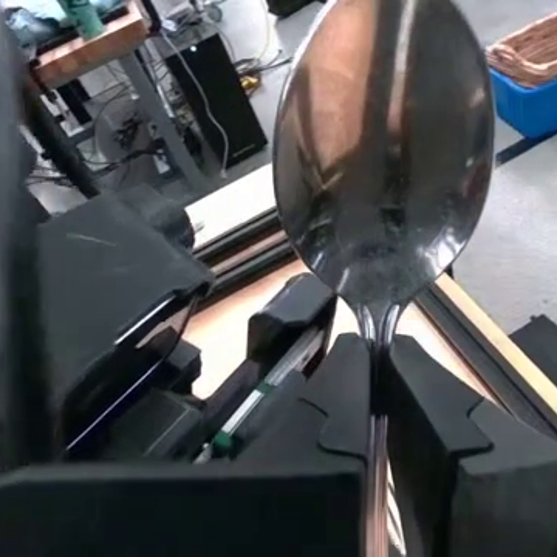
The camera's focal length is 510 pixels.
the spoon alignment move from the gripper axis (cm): right 0.1, then up 4.4
